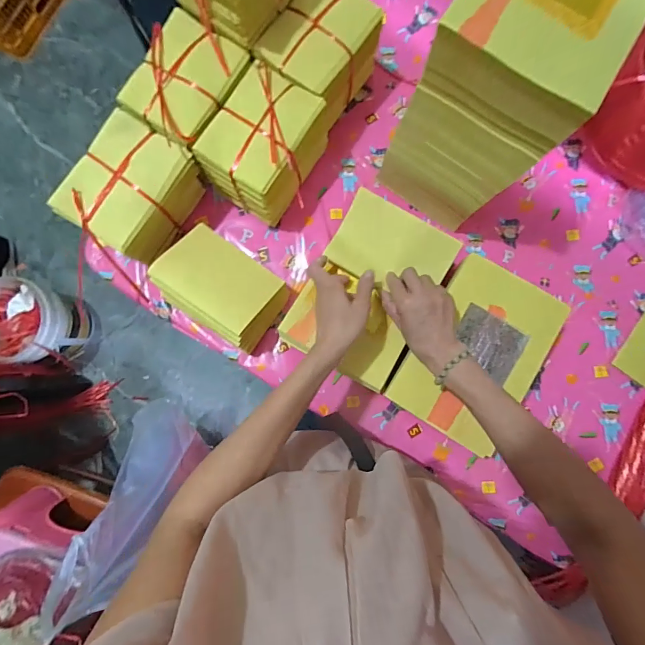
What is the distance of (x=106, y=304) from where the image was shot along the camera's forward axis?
1416 millimetres

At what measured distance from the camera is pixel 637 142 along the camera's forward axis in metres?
0.600

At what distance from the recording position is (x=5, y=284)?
1.161 meters

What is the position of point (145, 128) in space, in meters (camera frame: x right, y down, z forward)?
(-0.246, -0.268, 0.534)

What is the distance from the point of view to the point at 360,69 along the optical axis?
59.9 cm

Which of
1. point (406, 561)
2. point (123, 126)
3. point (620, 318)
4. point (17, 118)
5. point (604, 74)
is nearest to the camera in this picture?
point (406, 561)

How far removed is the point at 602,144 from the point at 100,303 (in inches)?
59.14

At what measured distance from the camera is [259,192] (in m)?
0.525

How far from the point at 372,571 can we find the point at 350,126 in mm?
654

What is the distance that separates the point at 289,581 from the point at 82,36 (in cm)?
199.9

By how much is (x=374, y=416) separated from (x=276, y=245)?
32.2cm

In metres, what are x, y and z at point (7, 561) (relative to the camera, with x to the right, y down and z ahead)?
(-0.583, 0.442, 0.714)

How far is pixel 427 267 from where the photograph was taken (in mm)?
536

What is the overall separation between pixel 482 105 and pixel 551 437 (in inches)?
13.65

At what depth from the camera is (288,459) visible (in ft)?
1.576

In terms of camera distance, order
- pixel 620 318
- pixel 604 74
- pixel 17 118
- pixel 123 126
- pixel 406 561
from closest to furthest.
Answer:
pixel 406 561 → pixel 604 74 → pixel 123 126 → pixel 620 318 → pixel 17 118

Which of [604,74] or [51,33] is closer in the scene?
[604,74]

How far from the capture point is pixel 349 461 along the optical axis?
0.460 metres

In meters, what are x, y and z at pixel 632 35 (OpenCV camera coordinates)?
(0.285, -0.263, 0.354)

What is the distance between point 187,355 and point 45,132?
0.948m

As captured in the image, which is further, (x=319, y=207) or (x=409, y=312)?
(x=319, y=207)

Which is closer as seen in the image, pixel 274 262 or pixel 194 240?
pixel 194 240

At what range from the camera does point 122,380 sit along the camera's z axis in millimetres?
1356
